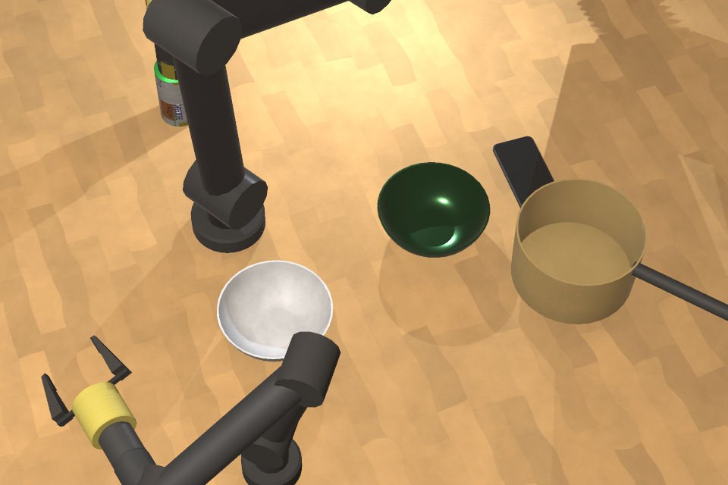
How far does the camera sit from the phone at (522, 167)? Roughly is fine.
About 247 centimeters.
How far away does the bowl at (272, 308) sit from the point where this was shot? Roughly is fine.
About 231 centimeters.
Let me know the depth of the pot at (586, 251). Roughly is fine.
About 238 centimeters.
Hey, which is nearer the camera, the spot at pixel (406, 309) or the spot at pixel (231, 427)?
The spot at pixel (231, 427).
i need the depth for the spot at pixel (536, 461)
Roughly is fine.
About 218 centimeters.
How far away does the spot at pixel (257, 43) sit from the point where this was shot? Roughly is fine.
About 263 centimeters.
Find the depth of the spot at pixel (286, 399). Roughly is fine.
About 187 centimeters.
